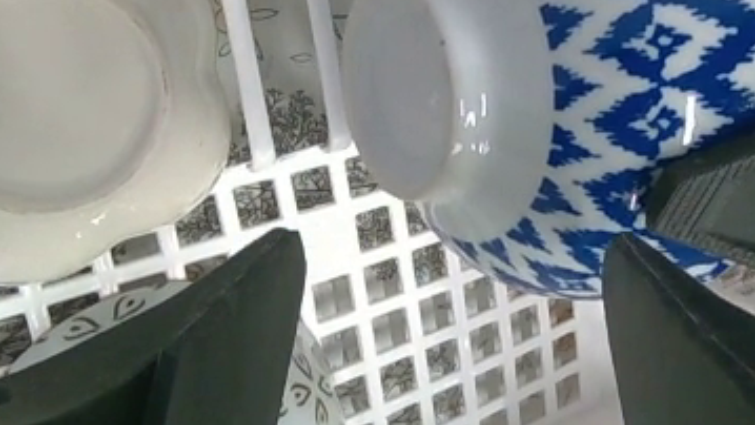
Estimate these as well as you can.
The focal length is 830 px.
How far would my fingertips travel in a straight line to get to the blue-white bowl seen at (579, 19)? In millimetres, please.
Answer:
47 mm
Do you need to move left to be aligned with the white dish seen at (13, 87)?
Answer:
Yes
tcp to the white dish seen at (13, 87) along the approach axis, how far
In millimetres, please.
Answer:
40 mm
